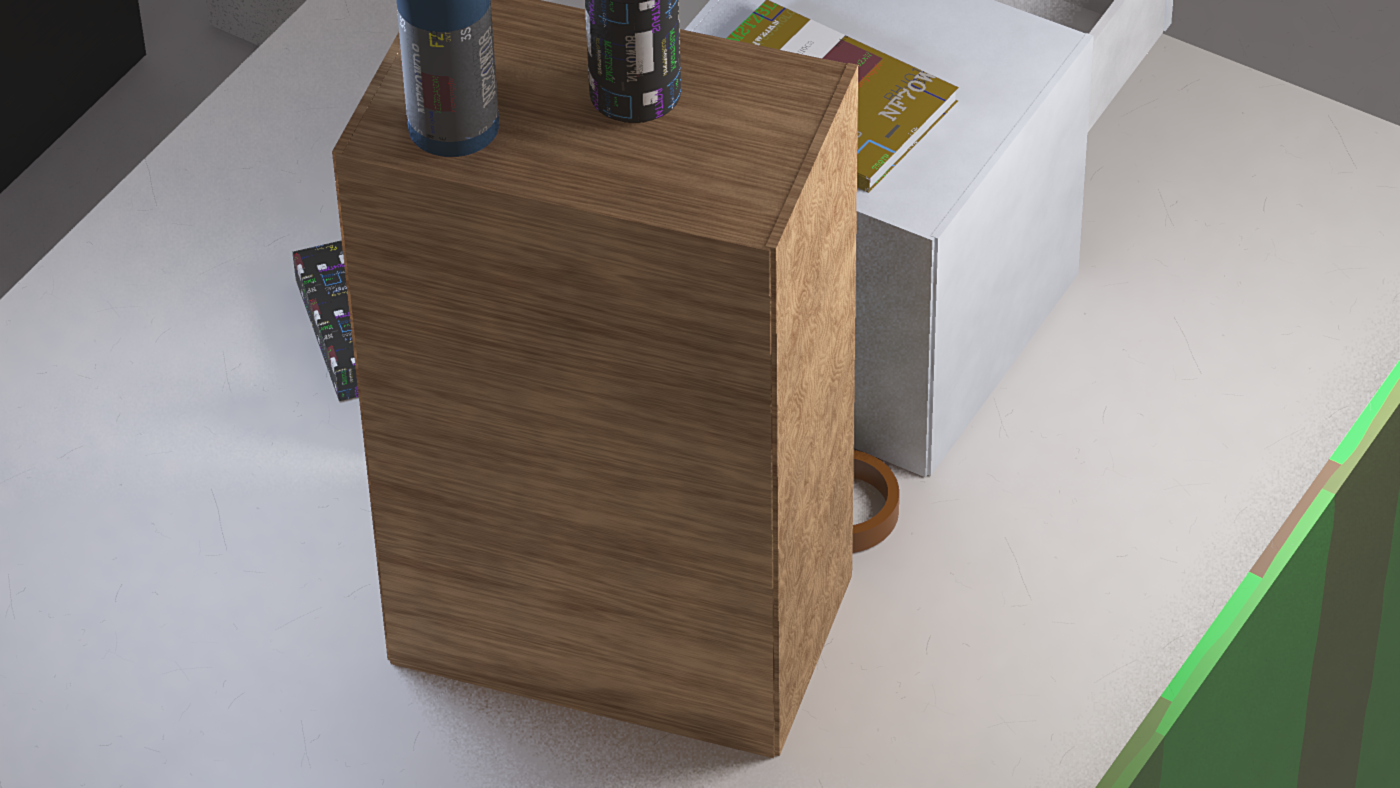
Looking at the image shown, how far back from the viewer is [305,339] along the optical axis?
3749mm

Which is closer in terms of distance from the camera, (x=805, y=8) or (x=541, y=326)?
(x=541, y=326)

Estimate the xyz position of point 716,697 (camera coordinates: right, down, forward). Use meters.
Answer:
(0.013, 0.237, 3.391)

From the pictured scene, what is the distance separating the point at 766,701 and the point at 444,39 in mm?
652

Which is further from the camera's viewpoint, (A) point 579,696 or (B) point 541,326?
(A) point 579,696

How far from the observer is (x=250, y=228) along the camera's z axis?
3.844 m

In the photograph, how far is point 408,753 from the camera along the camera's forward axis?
3433 millimetres

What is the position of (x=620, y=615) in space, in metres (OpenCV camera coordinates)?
(-0.061, 0.171, 3.356)

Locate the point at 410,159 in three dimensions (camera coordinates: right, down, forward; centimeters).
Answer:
(-20.6, -16.7, 308.3)

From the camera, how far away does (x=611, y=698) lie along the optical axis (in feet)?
11.271

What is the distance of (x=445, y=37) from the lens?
3.001m

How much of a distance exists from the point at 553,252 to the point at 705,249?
120 millimetres

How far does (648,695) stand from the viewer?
11.211 feet

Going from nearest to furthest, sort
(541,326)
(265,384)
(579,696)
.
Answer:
(541,326), (579,696), (265,384)

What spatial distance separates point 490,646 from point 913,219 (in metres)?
0.476

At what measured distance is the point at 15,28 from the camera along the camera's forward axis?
15.941ft

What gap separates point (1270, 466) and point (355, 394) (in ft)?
2.543

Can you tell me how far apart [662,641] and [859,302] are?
1.136 feet

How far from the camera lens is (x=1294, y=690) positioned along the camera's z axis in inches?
133.26

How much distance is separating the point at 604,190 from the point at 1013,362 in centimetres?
74.4

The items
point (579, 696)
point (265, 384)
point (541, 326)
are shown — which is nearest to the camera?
point (541, 326)

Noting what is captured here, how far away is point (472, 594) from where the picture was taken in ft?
11.146

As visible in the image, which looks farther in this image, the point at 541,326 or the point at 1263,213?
the point at 1263,213
